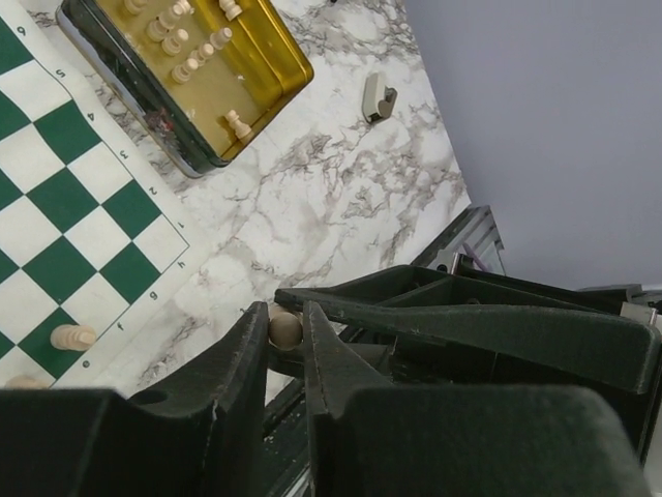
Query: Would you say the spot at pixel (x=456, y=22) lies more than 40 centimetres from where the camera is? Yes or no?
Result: yes
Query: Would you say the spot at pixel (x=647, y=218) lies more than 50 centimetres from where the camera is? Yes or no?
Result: yes
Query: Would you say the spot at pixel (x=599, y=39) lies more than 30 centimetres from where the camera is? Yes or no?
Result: yes
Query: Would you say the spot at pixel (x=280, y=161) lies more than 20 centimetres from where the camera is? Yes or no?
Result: yes
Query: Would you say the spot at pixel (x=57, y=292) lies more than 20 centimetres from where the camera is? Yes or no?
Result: yes
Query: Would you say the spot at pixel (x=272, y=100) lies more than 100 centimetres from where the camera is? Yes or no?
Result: no
